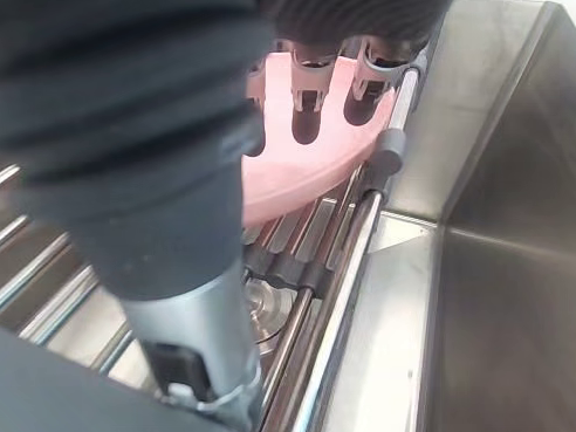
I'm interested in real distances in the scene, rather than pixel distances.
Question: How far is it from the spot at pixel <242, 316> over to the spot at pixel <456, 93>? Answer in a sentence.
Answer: My estimate is 0.299 m.

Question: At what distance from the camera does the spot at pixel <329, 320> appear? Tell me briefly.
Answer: Roughly 0.096 m.

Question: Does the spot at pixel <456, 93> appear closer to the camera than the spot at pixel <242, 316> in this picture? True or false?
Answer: false

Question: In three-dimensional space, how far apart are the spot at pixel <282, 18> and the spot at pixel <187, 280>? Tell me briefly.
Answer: Straight line: 0.060 m.

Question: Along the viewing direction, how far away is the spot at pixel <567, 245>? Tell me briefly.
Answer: 0.156 m.

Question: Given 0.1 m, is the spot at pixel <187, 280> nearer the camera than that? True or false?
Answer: true

